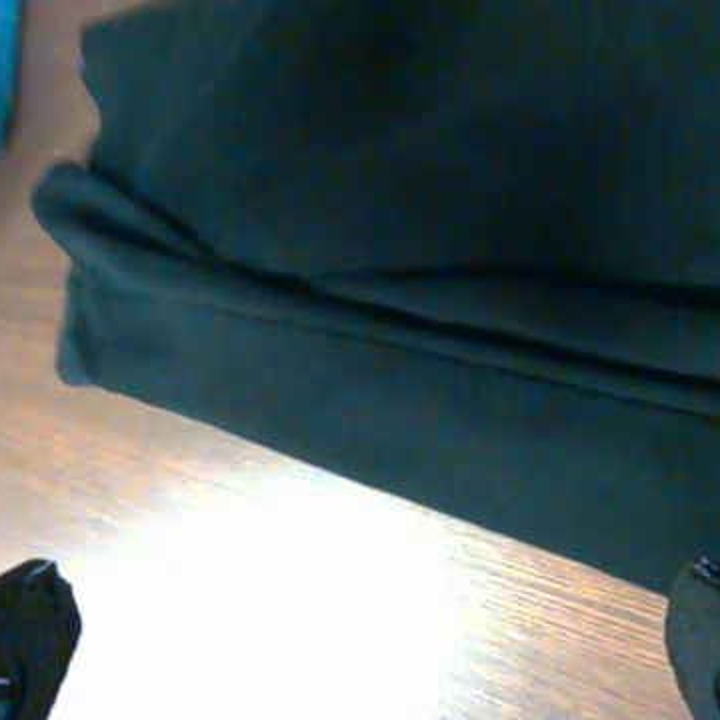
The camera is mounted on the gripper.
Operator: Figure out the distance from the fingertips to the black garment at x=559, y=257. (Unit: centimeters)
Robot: Roughly 14.6 centimeters
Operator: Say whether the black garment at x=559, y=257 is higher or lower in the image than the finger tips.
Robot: Higher
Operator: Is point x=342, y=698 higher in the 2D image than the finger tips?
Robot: No
